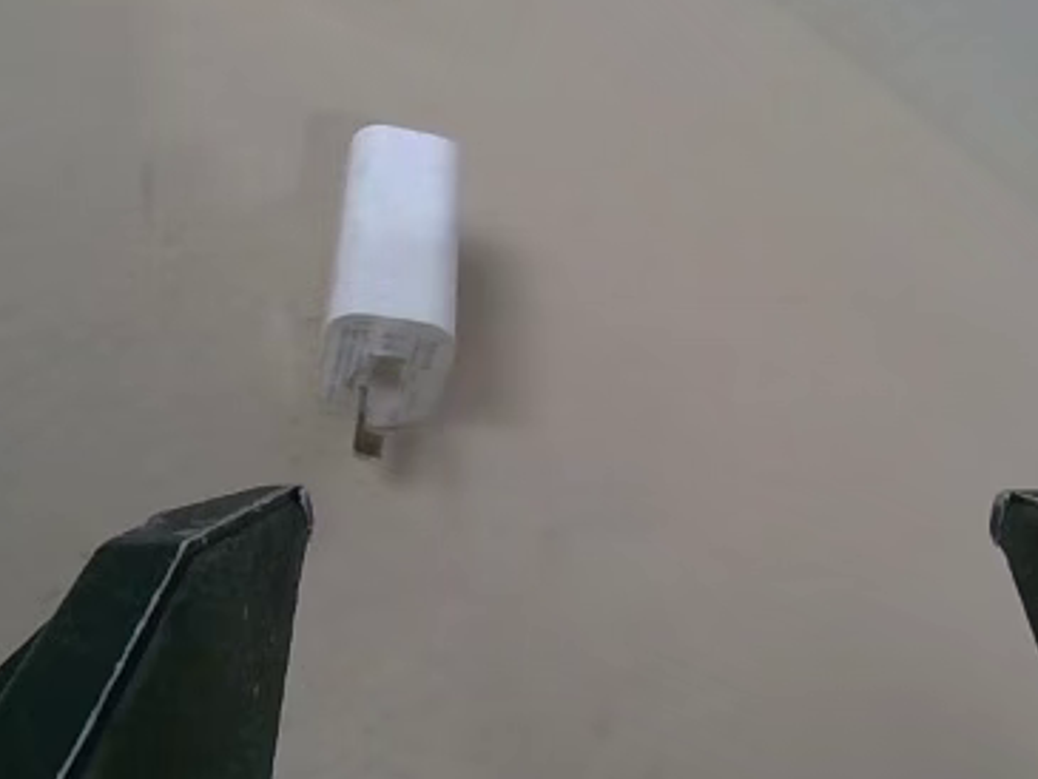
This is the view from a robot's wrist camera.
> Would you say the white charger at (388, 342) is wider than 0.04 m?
no
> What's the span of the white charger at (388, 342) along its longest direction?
Somewhere around 0.068 m.
